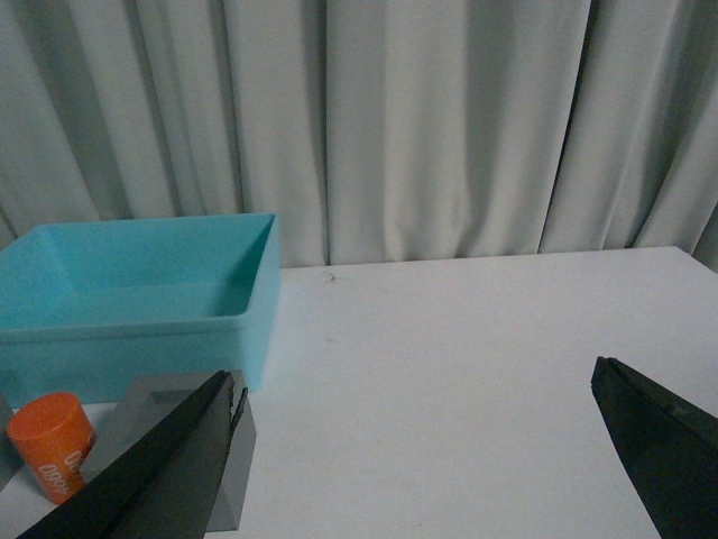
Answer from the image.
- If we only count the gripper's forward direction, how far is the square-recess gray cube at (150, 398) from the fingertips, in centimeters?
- 18.2 cm
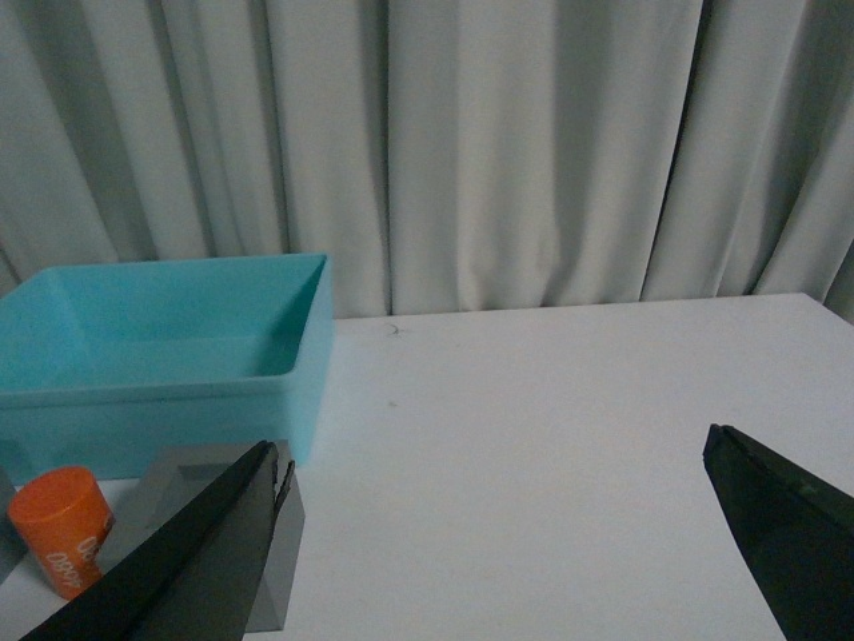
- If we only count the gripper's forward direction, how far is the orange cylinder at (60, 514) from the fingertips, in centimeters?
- 14.8 cm
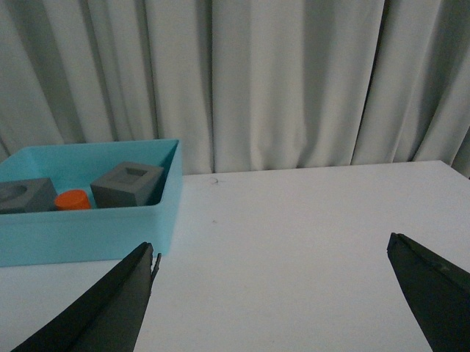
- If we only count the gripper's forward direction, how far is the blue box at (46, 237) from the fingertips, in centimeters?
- 24.4 cm
